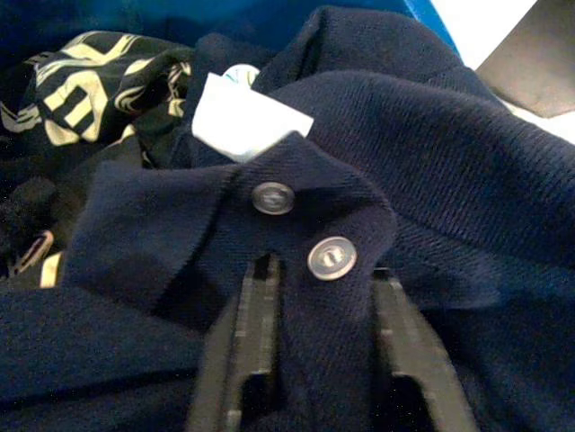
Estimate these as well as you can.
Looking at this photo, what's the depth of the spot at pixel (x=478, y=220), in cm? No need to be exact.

8 centimeters

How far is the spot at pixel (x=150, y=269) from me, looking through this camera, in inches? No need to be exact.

4 inches

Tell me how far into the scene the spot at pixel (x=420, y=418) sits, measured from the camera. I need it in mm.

62 millimeters

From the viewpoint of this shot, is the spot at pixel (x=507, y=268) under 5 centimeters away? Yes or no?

no

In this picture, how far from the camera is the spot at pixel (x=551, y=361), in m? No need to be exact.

0.09 meters

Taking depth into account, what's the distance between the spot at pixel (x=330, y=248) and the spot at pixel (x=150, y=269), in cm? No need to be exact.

5 centimeters

